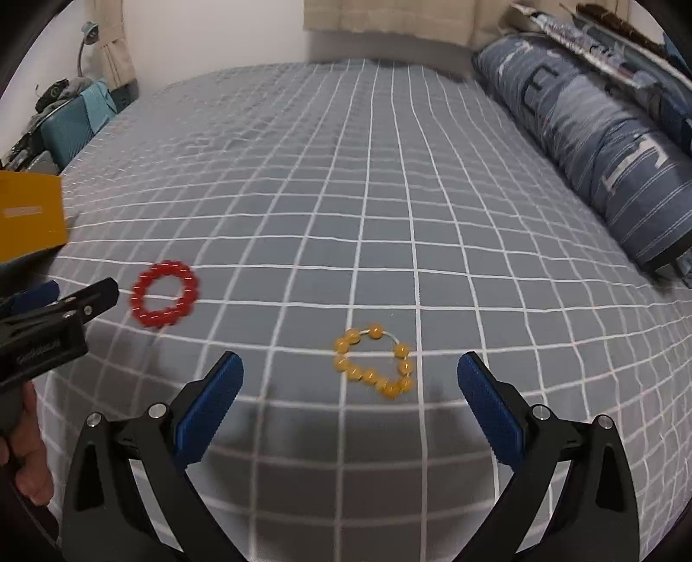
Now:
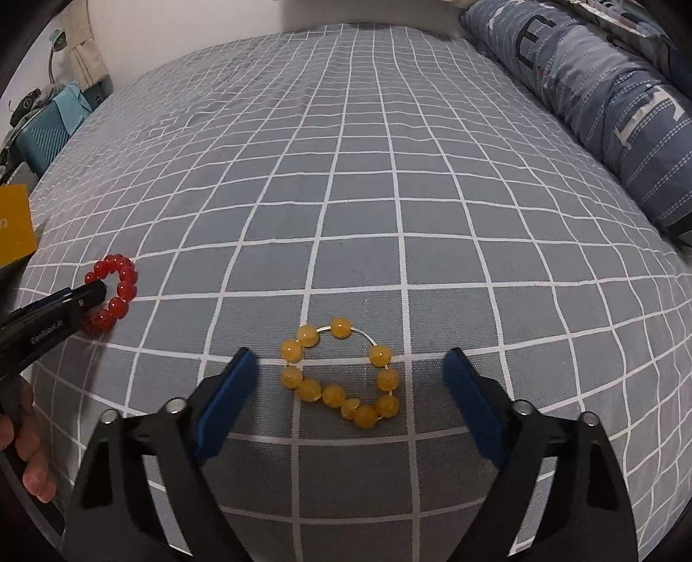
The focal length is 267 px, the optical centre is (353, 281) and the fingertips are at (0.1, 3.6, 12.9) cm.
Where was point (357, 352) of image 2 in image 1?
[386, 348]
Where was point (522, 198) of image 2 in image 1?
[509, 243]
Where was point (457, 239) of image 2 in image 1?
[456, 275]
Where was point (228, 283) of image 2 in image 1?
[289, 296]
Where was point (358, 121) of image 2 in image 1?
[381, 168]
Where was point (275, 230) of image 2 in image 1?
[322, 259]
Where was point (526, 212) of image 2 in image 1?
[510, 255]
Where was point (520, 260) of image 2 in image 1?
[501, 292]
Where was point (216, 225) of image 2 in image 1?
[271, 249]
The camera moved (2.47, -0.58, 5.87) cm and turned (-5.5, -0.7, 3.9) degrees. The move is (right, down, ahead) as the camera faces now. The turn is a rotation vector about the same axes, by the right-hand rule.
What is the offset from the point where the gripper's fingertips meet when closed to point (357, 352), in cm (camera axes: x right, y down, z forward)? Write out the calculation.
Match in image 1: (386, 348)
Lens distortion: small
Without the rotation = (386, 348) rotated by (5.5, 0.7, -3.9) degrees = (392, 319)
Parallax in x = 392 − 357 = 35 px
Pixels from centre = 392 − 353 = 39 px
Depth = (focal length × move right − pixels from centre × move ahead) / parallax = (267 × 2.47 − 39 × 5.87) / 35 = (659.49 − 228.93) / 35 = 430.56 / 35 = 12.3 cm
Right of the camera = (x − centre x) × depth / focal length = (357 − 353) × 12.3 / 267 = 0.2 cm
Down from the camera = (y − centre y) × depth / focal length = (352 − 281) × 12.3 / 267 = 3.3 cm
Offset = (right, down, depth) − fingertips = (0.2, 3.3, 12.3) − (0.1, 3.6, 12.9) = (0.1, -0.3, -0.6) cm
Would closing now pinch that exact spot? yes
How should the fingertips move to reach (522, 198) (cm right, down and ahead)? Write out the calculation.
Match in image 1: (509, 243)
Lens distortion: too large to triangulate
Estimated depth ≈ 18.4 cm
Right of the camera ≈ 14.2 cm
Down from the camera ≈ -6.9 cm
Offset = (right, down, depth) − fingertips = (14.2, -6.9, 18.4) − (0.1, 3.6, 12.9) = (14.1, -10.5, 5.5) cm
Would closing now pinch that exact spot? no
